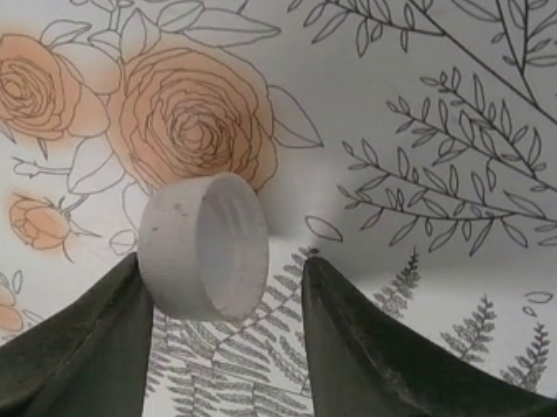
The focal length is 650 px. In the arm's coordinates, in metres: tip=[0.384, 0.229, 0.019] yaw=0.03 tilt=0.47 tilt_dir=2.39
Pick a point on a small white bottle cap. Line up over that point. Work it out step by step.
Small white bottle cap: at (205, 238)
Where the gripper would land: (227, 268)
Gap right in the picture ≈ 0.000 m
Gap up in the picture ≈ 0.017 m
Picture right, in the arm's axes = (cos(yaw), sin(yaw)) = (cos(0.03), sin(0.03)) = (1.000, 0.030)
Picture up, in the arm's axes = (-sin(yaw), cos(yaw)) = (-0.030, 1.000)
Move = gap right × picture right + gap up × picture up = 0.000 × (1.000, 0.030) + 0.017 × (-0.030, 1.000) = (-0.001, 0.017) m
Target = tip + move = (0.384, 0.229) + (-0.001, 0.017) = (0.383, 0.246) m
Distance to move = √((-0.001)² + 0.017²) = 0.017 m
Lined up to begin with (within 0.02 m)? 0.017 < 0.02, so yes
